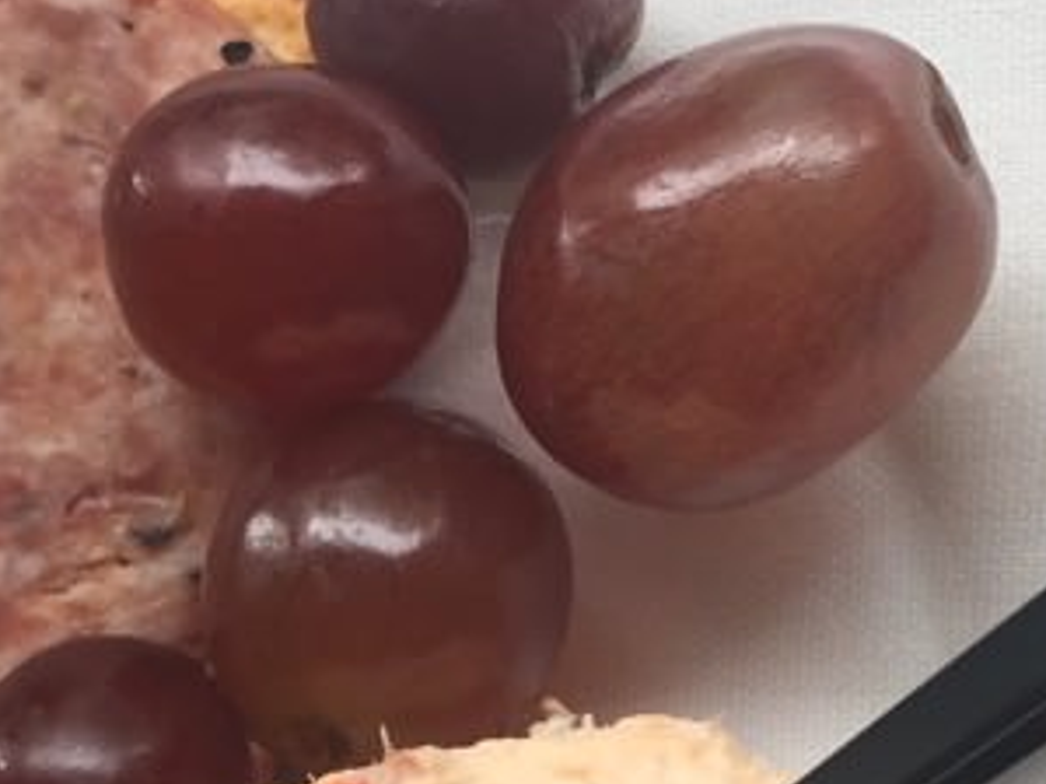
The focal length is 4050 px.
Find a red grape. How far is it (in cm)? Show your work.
Location: (743, 264)
Edge pixels: (536, 435), (949, 96)
Apparent size = √((949 - 536)² + (435 - 96)²) = 534 px
True size ≈ 3.1 cm
Depth = focal length · true size / apparent size = 4050 · 3.1 / 534 = 23.5 cm
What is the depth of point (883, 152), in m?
0.233
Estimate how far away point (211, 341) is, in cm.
24.6
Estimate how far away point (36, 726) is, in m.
0.242
